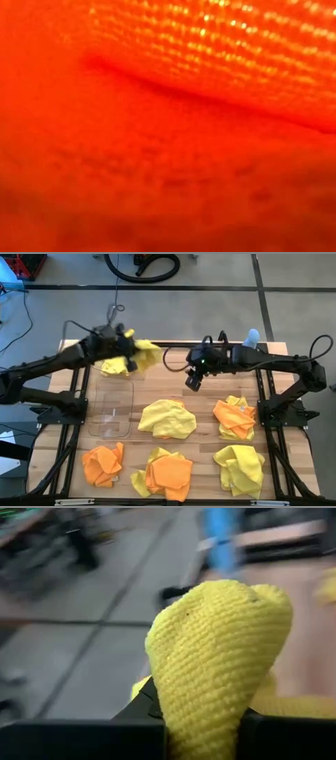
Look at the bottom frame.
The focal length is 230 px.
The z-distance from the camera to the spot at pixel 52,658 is 2.06 m.
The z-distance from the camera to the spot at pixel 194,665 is 0.06 m.
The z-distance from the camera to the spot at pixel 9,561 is 2.97 m.
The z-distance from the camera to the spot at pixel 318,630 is 0.43 m.
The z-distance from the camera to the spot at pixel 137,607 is 2.20 m.
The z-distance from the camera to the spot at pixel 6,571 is 2.97 m.
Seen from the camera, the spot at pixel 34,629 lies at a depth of 2.54 m.
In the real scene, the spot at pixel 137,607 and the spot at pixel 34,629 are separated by 1.31 m, point to point.
